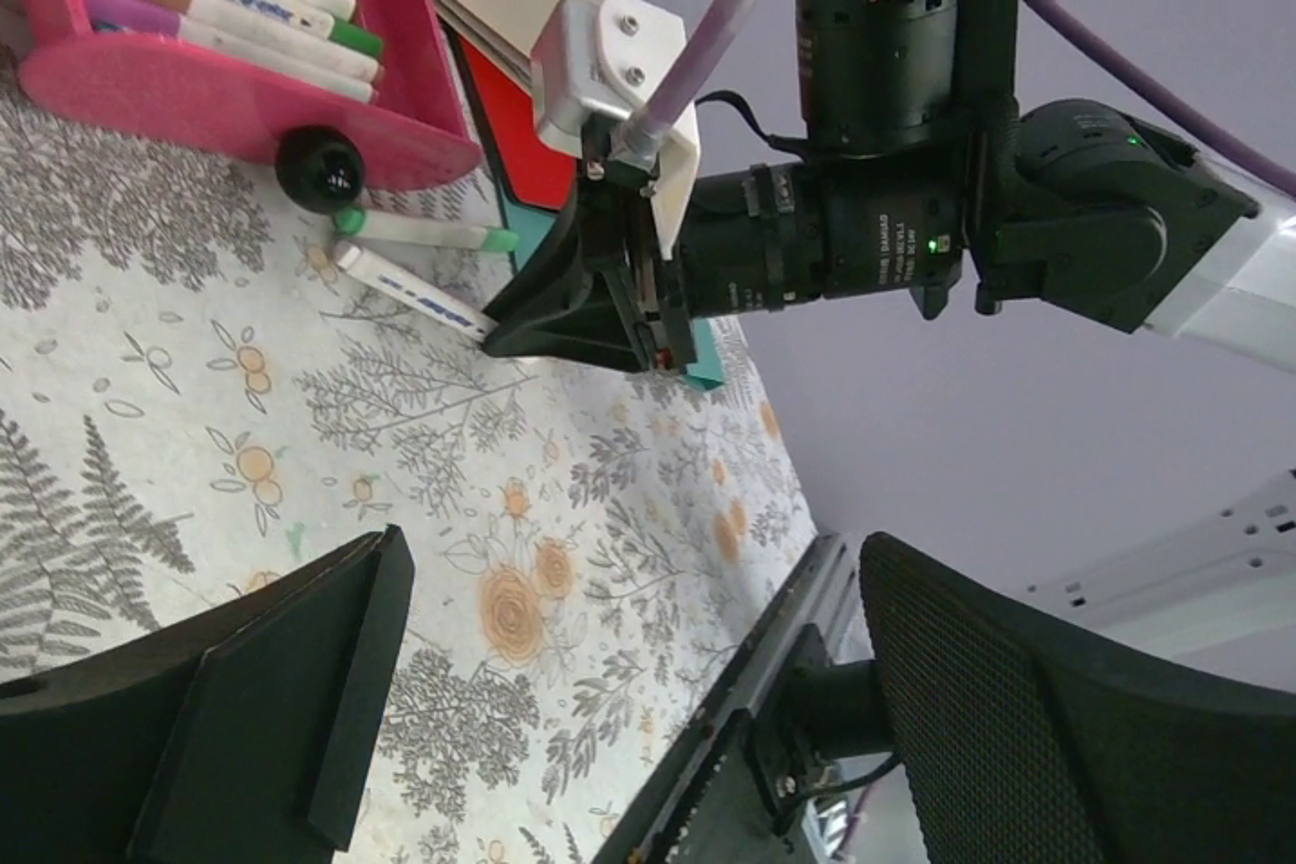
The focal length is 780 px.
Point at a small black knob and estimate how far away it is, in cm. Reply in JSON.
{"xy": [319, 167], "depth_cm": 26.9}
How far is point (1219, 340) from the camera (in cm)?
30.0
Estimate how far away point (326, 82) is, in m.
0.305
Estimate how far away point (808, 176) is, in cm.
29.4
